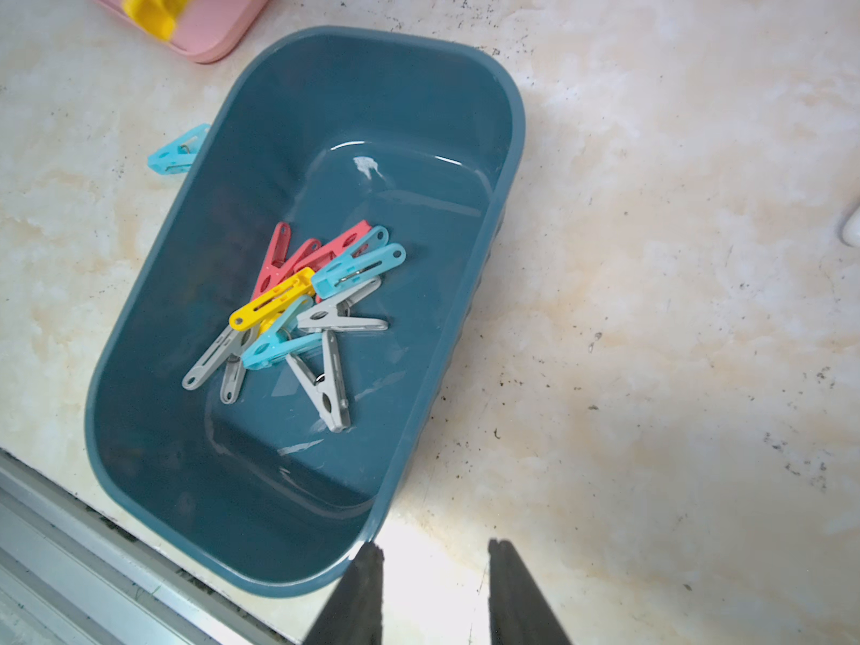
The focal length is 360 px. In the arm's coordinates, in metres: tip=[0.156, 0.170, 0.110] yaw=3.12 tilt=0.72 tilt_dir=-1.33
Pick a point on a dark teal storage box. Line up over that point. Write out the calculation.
Dark teal storage box: pixel (371, 126)
Where the gripper would land: (482, 483)
Error right in the picture ≈ -0.071 m
Error up in the picture ≈ 0.209 m
Picture right, in the arm's axes = (cos(yaw), sin(yaw)) = (cos(3.12), sin(3.12)) = (-1.000, 0.022)
Picture up, in the arm's axes = (-sin(yaw), cos(yaw)) = (-0.022, -1.000)
Move = error right × picture right + error up × picture up = -0.071 × (-1.000, 0.022) + 0.209 × (-0.022, -1.000) = (0.066, -0.211) m
New position = tip + move = (0.156, 0.170) + (0.066, -0.211) = (0.222, -0.041) m
Length of the move = √(0.066² + (-0.211)²) = 0.221 m
Lined up before moving (within 0.02 m)? 0.221 ≥ 0.02, so no
